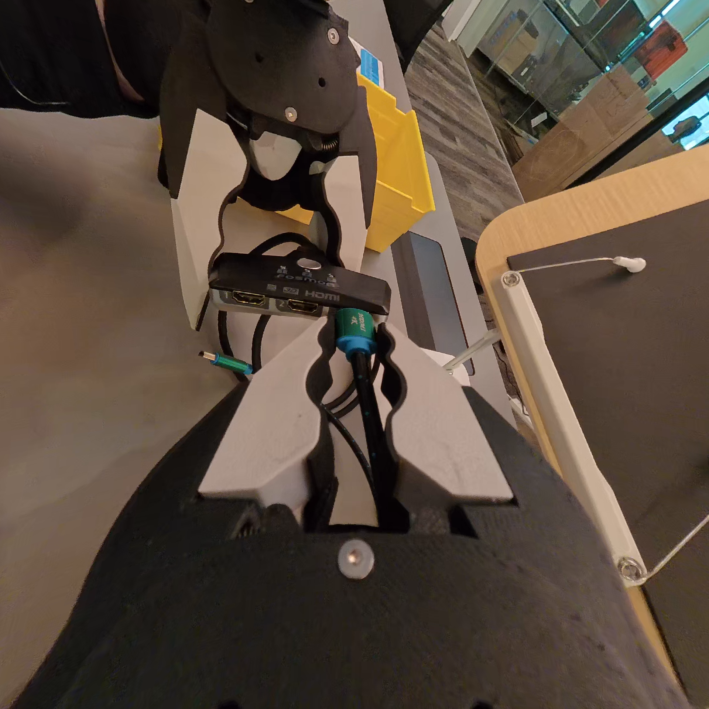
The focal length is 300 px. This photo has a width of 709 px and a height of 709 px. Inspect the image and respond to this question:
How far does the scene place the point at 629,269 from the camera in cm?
21.8

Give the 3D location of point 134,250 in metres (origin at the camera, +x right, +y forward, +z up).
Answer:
(-0.203, 0.274, 0.096)

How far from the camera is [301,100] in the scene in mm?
147

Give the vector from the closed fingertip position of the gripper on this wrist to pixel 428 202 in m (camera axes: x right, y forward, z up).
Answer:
(0.092, 0.221, 0.176)

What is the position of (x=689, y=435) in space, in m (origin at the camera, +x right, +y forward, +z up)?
(0.211, 0.188, -0.051)

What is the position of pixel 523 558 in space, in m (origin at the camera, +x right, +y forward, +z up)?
(0.030, 0.054, -0.037)

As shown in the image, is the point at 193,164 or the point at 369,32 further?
the point at 369,32

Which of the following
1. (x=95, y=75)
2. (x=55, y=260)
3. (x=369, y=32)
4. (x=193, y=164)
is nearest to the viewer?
(x=193, y=164)

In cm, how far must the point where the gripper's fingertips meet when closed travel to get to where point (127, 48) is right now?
21.0

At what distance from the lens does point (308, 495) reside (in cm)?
7.3

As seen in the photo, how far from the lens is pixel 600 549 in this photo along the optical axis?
0.179 ft

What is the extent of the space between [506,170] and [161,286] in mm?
3721

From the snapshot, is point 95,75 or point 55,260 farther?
point 55,260

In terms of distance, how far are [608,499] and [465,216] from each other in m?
2.376

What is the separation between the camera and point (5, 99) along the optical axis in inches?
7.54

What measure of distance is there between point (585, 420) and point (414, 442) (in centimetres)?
19.2

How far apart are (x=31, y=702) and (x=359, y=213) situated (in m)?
0.202

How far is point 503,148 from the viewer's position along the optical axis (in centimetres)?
323.9

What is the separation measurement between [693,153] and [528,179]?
11.068 ft

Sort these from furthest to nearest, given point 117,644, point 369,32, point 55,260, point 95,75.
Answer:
point 369,32
point 55,260
point 95,75
point 117,644

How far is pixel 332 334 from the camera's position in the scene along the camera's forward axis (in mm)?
130

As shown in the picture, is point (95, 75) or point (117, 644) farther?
point (95, 75)

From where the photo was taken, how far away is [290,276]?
0.510 ft

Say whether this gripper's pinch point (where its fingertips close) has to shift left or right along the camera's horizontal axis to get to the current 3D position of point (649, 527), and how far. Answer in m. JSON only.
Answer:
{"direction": "right", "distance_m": 0.178}

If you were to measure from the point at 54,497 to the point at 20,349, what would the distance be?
0.350 ft

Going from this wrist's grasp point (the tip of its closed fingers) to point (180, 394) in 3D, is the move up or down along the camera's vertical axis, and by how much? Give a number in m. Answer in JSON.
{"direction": "down", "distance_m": 0.049}

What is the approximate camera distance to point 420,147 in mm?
417
